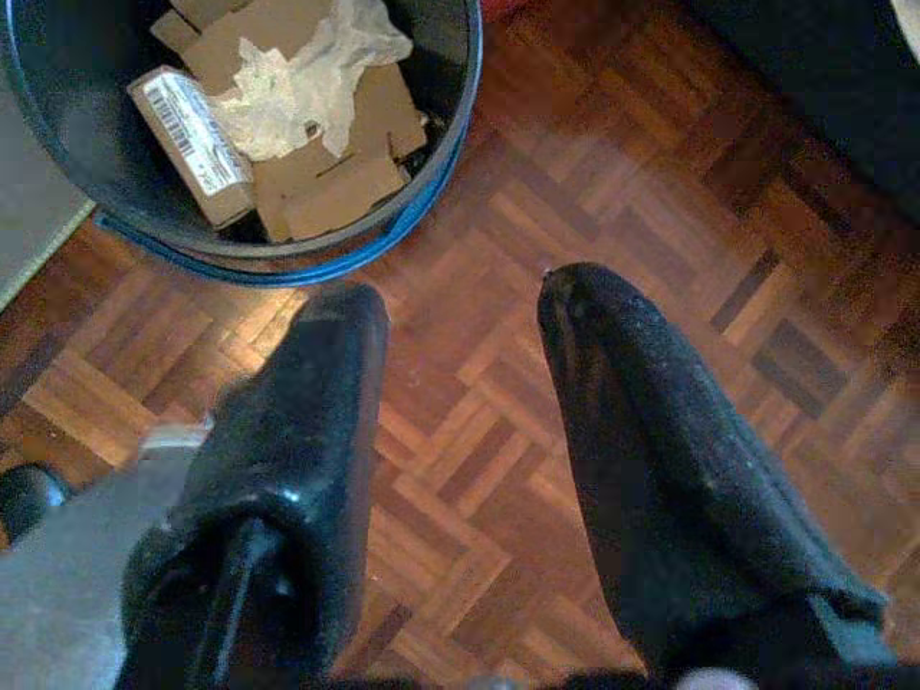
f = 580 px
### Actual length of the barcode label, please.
0.096 meters.

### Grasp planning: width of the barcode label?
0.033 meters.

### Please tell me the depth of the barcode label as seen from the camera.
0.441 meters.

